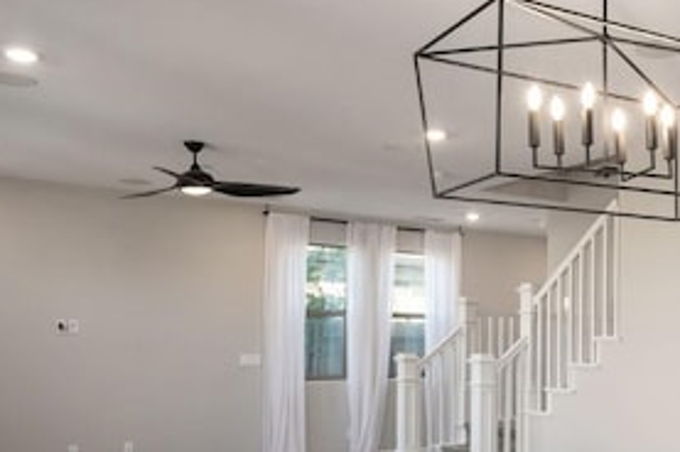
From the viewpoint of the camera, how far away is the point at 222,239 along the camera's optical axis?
931cm

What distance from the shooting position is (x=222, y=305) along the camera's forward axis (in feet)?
30.3

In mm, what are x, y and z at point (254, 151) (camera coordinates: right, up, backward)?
(-641, 571, -7078)

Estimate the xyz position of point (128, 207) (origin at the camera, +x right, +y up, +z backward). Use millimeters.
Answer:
(-2014, 141, -8930)

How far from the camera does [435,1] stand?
13.0ft

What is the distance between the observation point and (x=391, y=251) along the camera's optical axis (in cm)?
995

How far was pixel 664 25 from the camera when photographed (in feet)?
13.4

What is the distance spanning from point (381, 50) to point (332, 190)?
12.7ft

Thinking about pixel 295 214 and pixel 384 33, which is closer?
pixel 384 33

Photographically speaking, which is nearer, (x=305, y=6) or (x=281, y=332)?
(x=305, y=6)

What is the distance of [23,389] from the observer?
27.2 ft

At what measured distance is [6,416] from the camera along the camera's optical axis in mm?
8191

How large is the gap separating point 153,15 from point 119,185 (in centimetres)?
453

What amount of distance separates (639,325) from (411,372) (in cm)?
259

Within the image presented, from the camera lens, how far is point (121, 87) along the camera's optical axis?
5.52 metres

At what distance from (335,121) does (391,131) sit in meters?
0.43

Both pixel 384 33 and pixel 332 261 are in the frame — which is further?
pixel 332 261

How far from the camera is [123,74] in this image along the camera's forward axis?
5284 millimetres

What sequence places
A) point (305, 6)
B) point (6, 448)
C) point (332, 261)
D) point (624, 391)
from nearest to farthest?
point (305, 6) < point (624, 391) < point (6, 448) < point (332, 261)

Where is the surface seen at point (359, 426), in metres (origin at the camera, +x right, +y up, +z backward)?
(0.23, -2.27, -9.50)

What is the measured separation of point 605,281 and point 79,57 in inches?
148

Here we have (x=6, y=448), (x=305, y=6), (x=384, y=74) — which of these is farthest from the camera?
(x=6, y=448)

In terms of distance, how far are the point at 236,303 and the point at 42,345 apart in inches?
74.3
